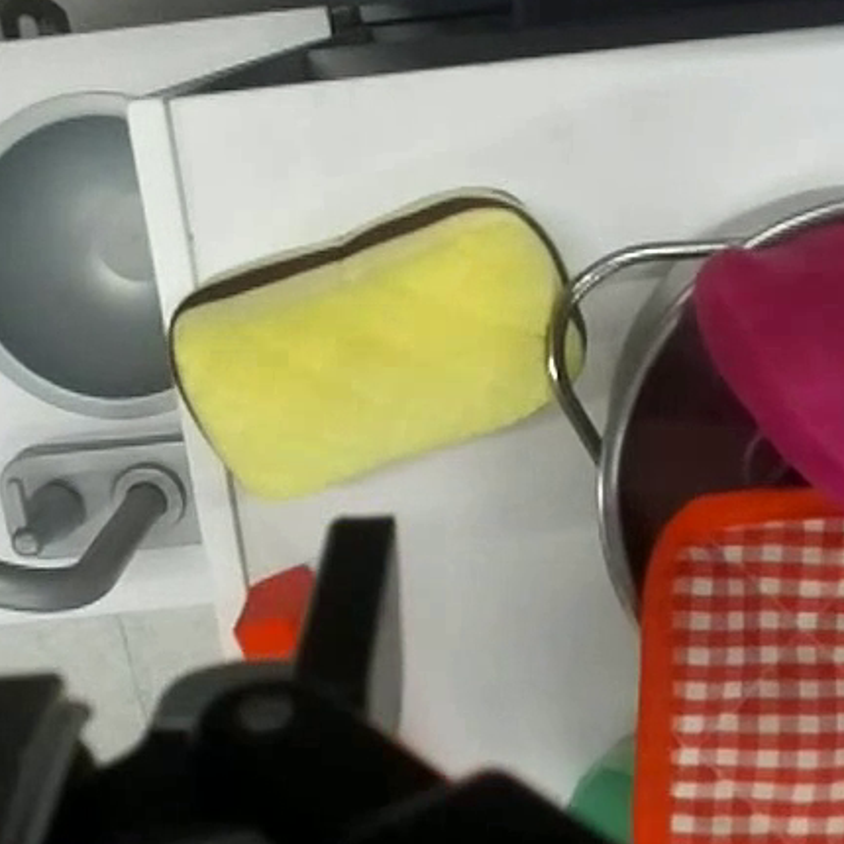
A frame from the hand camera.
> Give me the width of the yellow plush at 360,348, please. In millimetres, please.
Roughly 48 millimetres.
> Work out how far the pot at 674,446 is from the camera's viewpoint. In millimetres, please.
Roughly 310 millimetres.
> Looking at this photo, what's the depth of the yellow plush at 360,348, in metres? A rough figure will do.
Roughly 0.29 metres.
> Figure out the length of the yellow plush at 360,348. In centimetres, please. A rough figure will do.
Roughly 8 centimetres.
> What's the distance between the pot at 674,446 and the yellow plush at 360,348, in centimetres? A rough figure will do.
Roughly 7 centimetres.
